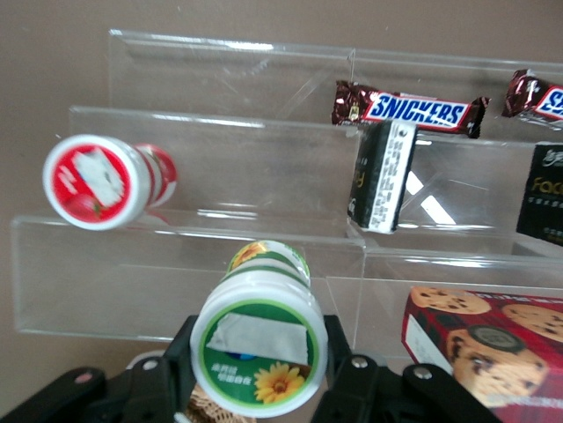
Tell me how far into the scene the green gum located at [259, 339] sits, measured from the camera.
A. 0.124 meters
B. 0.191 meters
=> A
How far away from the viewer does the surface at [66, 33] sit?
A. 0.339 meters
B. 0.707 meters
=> A
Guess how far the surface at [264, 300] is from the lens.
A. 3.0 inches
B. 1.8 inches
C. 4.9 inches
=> C
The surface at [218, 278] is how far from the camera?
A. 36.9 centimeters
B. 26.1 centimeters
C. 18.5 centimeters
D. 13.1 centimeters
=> B
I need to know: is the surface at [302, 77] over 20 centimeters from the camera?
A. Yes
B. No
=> A
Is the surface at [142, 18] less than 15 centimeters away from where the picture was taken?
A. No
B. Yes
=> A
